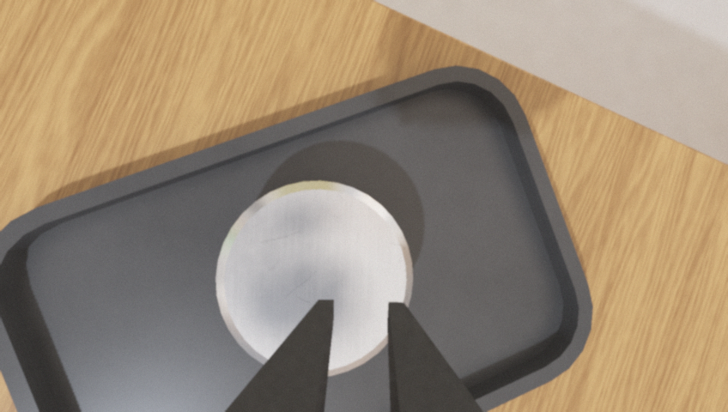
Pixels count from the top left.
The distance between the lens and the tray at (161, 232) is 21.3 cm.
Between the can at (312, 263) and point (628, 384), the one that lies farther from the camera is point (628, 384).
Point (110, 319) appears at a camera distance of 20.9 cm.
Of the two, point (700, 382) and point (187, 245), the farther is point (700, 382).
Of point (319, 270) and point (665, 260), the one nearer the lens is point (319, 270).
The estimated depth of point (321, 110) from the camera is 21.2 cm.
